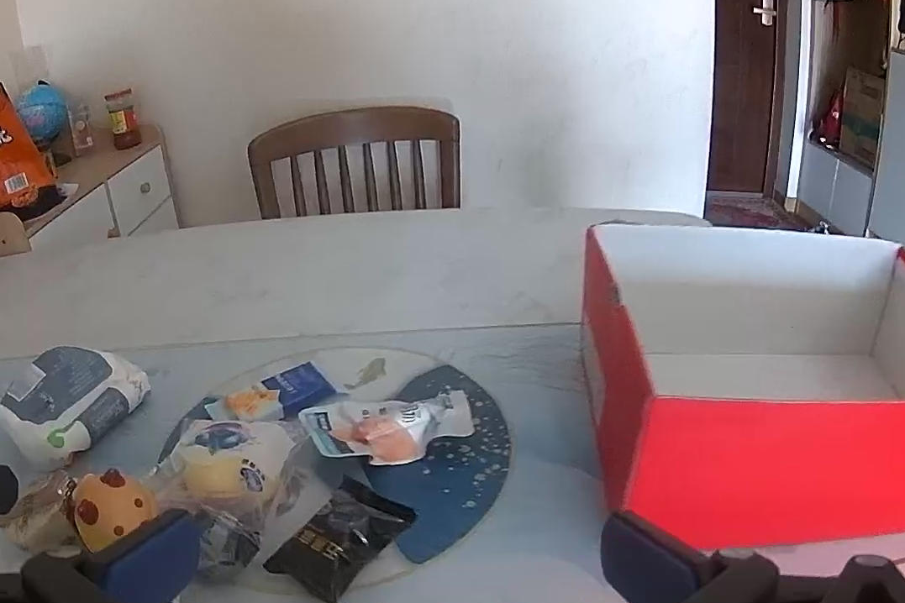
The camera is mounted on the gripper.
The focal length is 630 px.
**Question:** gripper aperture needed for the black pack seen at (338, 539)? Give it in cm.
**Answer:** 3.9 cm

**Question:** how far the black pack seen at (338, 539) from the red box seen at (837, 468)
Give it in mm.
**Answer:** 267 mm

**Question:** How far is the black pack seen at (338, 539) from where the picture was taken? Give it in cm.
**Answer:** 31.3 cm

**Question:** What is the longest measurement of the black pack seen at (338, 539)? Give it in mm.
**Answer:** 66 mm

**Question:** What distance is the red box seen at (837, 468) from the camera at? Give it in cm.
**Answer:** 26.7 cm

